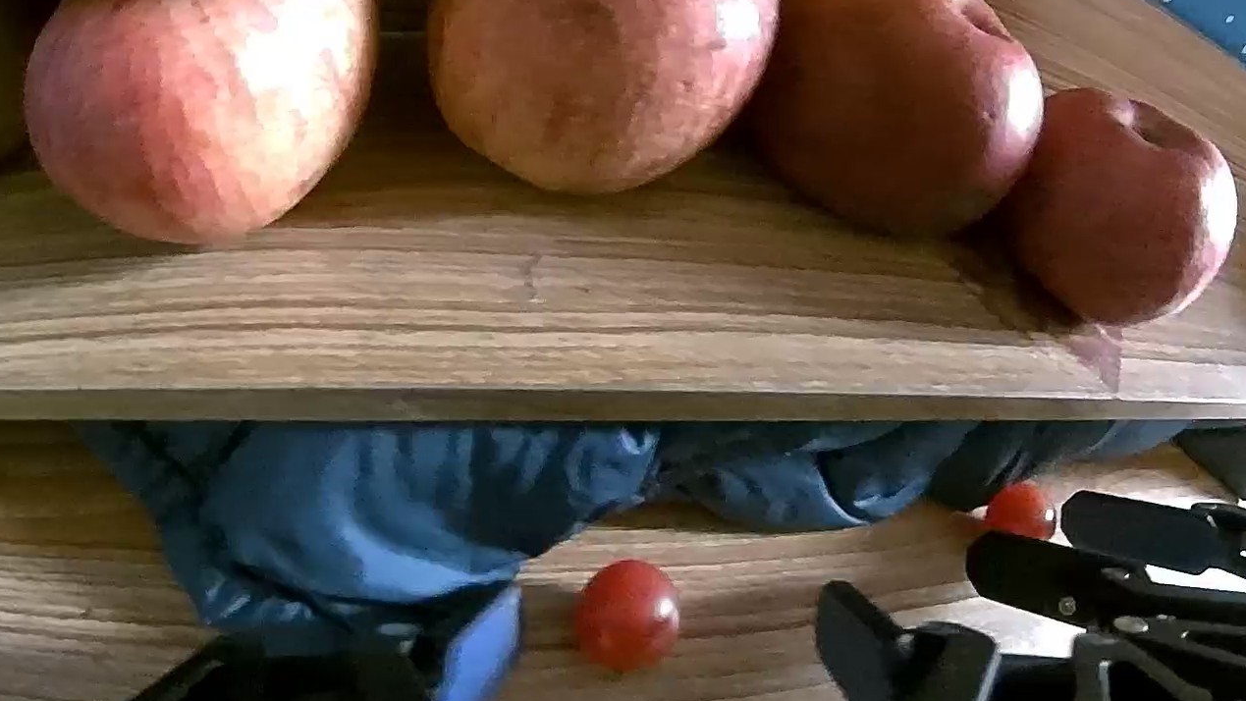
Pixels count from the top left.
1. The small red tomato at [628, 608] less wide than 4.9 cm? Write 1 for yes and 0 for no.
1
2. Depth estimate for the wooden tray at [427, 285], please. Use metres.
0.123 m
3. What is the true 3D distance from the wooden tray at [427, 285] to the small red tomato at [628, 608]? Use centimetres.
8.0 cm
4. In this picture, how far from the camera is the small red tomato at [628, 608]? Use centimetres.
15.5 cm
